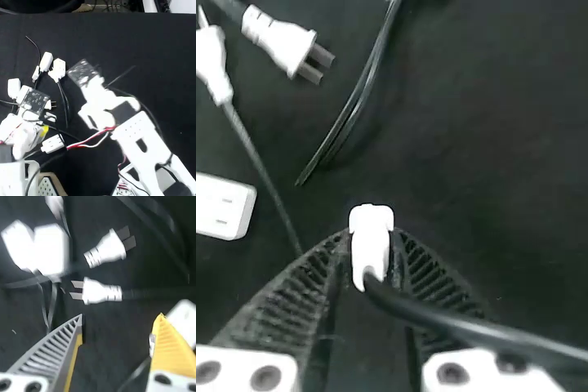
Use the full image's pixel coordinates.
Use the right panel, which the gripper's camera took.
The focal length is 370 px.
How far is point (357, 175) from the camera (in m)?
0.218
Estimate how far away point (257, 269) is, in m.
0.218
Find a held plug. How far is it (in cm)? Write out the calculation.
Position in the image: (368, 261)
Endpoints: (351, 247), (389, 247)
Size in pixels = 389 - 351 = 38 px
Physical size: about 1.3 cm
Depth = focal length * physical size / size in pixels = 370 * 1.3 / 38 = 12.7 cm
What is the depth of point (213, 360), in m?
0.075
